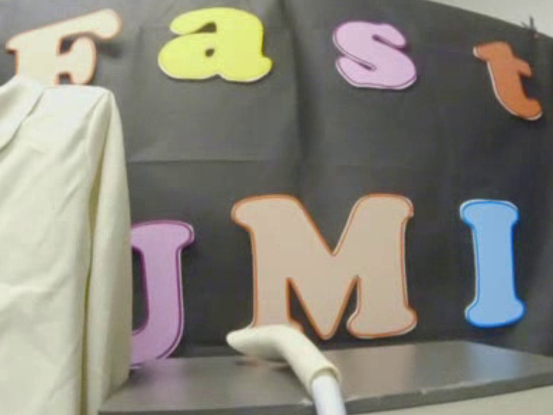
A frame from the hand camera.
<question>Determine whether the point at (x=415, y=151) is positioned at a distance of less than 0.6m from the camera. Format: JSON</question>
<answer>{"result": false}</answer>
<question>Is the point at (x=137, y=141) in front of the point at (x=542, y=369), as seen from the camera? Format: JSON</question>
<answer>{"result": false}</answer>
<question>For the point at (x=142, y=190) and the point at (x=135, y=377), which is farther from the camera? Format: JSON</question>
<answer>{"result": "point at (x=142, y=190)"}</answer>
